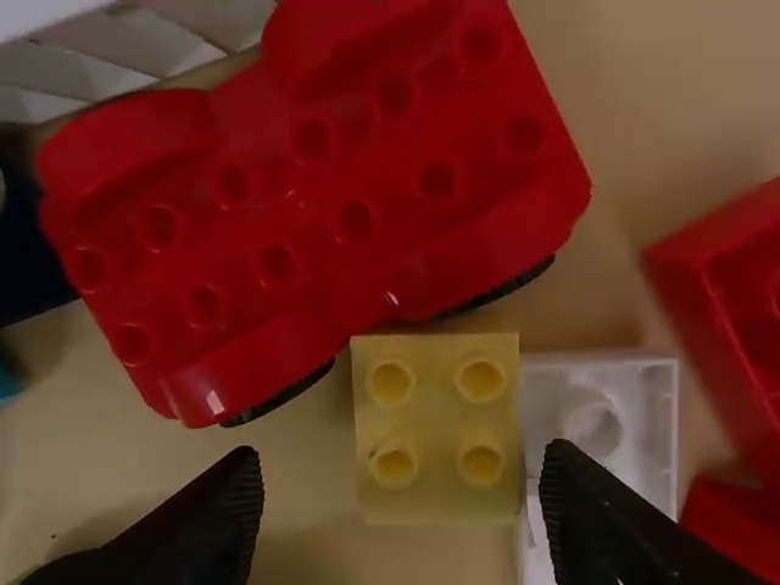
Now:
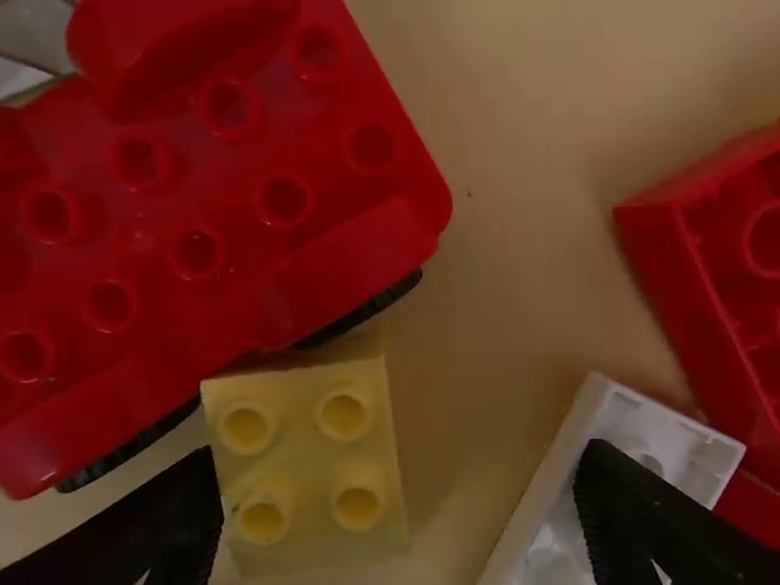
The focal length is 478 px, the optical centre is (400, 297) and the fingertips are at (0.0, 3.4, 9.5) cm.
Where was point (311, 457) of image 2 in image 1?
[442, 416]
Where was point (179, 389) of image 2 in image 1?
[326, 346]
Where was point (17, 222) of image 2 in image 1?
[201, 190]
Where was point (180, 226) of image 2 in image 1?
[345, 198]
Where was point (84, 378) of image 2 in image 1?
[249, 330]
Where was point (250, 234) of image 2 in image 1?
[405, 209]
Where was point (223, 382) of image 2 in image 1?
[372, 339]
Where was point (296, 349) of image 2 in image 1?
[428, 318]
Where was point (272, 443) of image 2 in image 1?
[411, 398]
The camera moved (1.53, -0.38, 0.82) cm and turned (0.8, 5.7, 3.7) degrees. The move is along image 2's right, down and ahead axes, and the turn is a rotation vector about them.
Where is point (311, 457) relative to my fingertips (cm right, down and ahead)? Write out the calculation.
Same point in image 1: (442, 416)
Lens distortion: small
Corrected for the turn = (442, 416) rotated by (-0.8, -5.7, -3.7) degrees = (402, 421)
Disparity in x = 402 − 311 = 91 px
Pixels from centre = 402 − 400 = 2 px
Depth = (focal length × move right − pixels from centre × move ahead) / disparity = (478 × 1.53 − 2 × 0.82) / 91 = (731.34 − 1.64) / 91 = 729.7 / 91 = 8.0 cm
Right of the camera = (x − centre x) × depth / focal length = (311 − 400) × 8.0 / 478 = -1.5 cm
Down from the camera = (y − centre y) × depth / focal length = (457 − 297) × 8.0 / 478 = 2.7 cm
Offset = (right, down, depth) − fingertips = (-1.5, 2.7, 8.0) − (0.0, 3.4, 9.5) = (-1.5, -0.7, -1.5) cm
Between the fingers? maybe
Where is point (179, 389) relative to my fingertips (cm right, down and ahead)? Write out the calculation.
Same point in image 1: (326, 346)
Lens distortion: small
Corrected for the turn = (326, 346) rotated by (-0.8, -5.7, -3.7) degrees = (280, 360)
Disparity in x = 280 − 179 = 101 px
Pixels from centre = 280 − 400 = -120 px
Depth = (focal length × move right − pixels from centre × move ahead) / disparity = (478 × 1.53 − (-120) × 0.82) / 101 = (731.34 − (-98.4)) / 101 = 829.74 / 101 = 8.2 cm
Right of the camera = (x − centre x) × depth / focal length = (179 − 400) × 8.2 / 478 = -3.8 cm
Down from the camera = (y − centre y) × depth / focal length = (389 − 297) × 8.2 / 478 = 1.6 cm
Offset = (right, down, depth) − fingertips = (-3.8, 1.6, 8.2) − (0.0, 3.4, 9.5) = (-3.8, -1.8, -1.3) cm
Between the fingers? no
